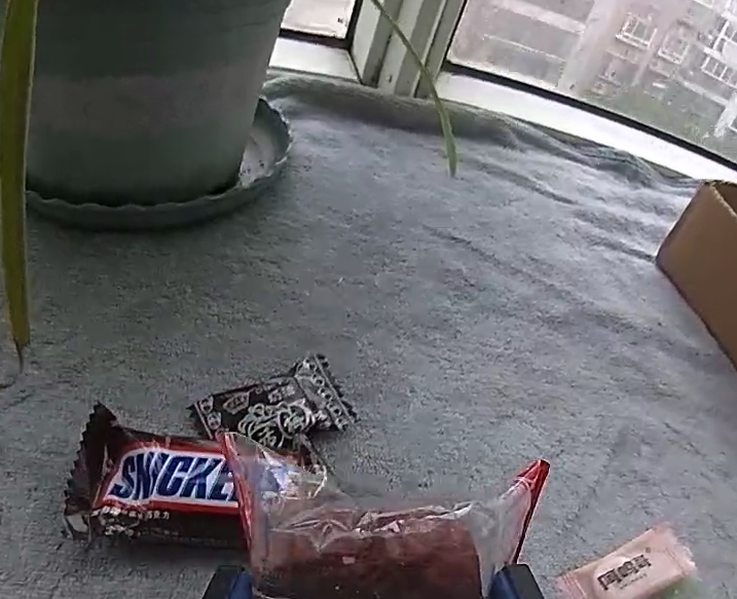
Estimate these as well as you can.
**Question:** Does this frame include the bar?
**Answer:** yes

